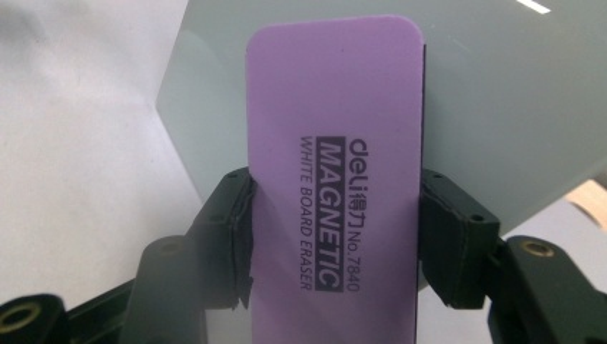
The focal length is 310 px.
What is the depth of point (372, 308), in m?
0.08
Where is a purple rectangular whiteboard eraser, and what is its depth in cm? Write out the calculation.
Location: (335, 69)
Edge pixels: (255, 179), (418, 179)
Apparent span = 418 - 255 = 163 px
True span ≈ 4.5 cm
Distance from the camera = focal length * true span / apparent span = 310 * 4.5 / 163 = 8.6 cm
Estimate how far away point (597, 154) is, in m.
0.08
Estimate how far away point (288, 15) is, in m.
0.14
